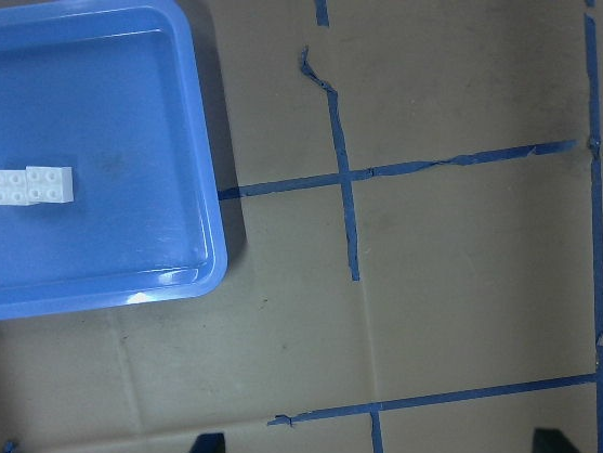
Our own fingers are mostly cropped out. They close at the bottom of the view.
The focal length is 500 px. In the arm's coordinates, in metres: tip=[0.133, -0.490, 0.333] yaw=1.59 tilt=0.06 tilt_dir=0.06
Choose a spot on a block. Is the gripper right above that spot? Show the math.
Block: at (49, 184)
Going straight down, the gripper lands at: (351, 267)
Gap right in the image ≈ -0.272 m
Gap up in the image ≈ 0.086 m
Image right, in the arm's axes = (cos(yaw), sin(yaw)) = (cos(1.59), sin(1.59)) = (-0.019, 1.000)
Image up, in the arm's axes = (-sin(yaw), cos(yaw)) = (-1.000, -0.019)
Move = gap right × image right + gap up × image up = -0.272 × (-0.019, 1.000) + 0.086 × (-1.000, -0.019) = (-0.081, -0.274) m
Goal = tip + move = (0.133, -0.490) + (-0.081, -0.274) = (0.052, -0.764) m
Length of the move = √((-0.081)² + (-0.274)²) = 0.286 m
Lined up (within 0.02 m)? 0.286 ≥ 0.02, so no
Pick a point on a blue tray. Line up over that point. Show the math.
Blue tray: at (94, 92)
Going straight down, the gripper lands at: (351, 267)
Gap right in the image ≈ -0.231 m
Gap up in the image ≈ 0.168 m
Image right, in the arm's axes = (cos(yaw), sin(yaw)) = (cos(1.59), sin(1.59)) = (-0.019, 1.000)
Image up, in the arm's axes = (-sin(yaw), cos(yaw)) = (-1.000, -0.019)
Move = gap right × image right + gap up × image up = -0.231 × (-0.019, 1.000) + 0.168 × (-1.000, -0.019) = (-0.164, -0.234) m
Goal = tip + move = (0.133, -0.490) + (-0.164, -0.234) = (-0.031, -0.724) m
Length of the move = √((-0.164)² + (-0.234)²) = 0.286 m
Lined up before the move (within 0.02 m)? 0.286 ≥ 0.02, so no
